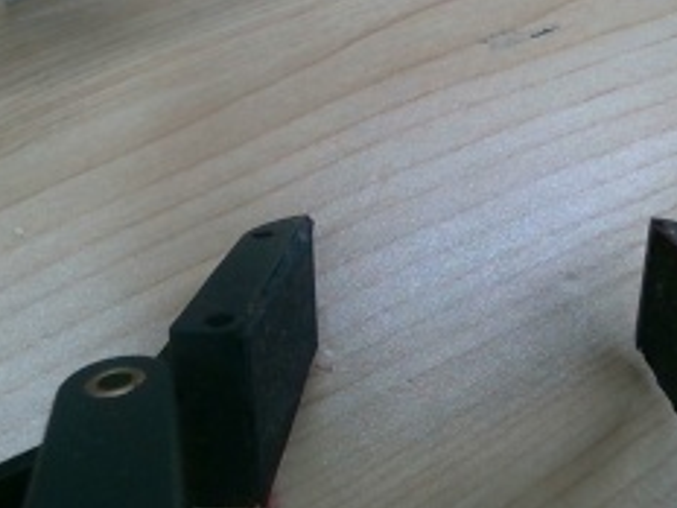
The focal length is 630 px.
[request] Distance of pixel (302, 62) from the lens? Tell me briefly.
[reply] Depth: 5.6 in.
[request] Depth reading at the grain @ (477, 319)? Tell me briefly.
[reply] About 4.3 in from the camera.
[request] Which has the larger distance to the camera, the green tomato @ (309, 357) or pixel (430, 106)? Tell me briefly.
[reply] I can't see the green tomato here.
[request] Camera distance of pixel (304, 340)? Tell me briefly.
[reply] 3.8 in from the camera.
